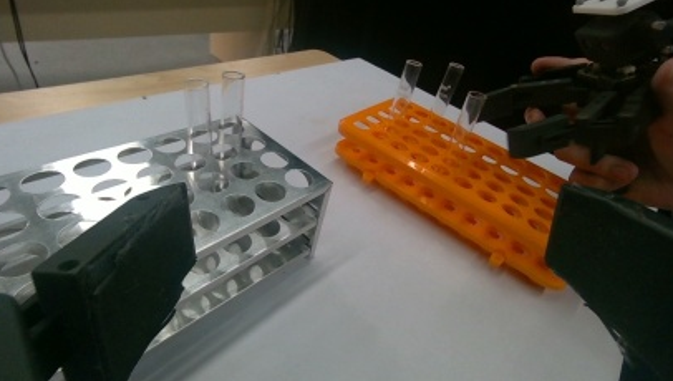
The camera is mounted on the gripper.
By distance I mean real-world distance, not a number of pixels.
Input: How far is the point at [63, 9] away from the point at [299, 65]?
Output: 45.0 inches.
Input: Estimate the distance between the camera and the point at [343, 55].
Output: 58.9 inches.
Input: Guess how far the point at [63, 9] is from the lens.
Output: 48.4 inches.
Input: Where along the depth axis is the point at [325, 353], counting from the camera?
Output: 8.7 inches.
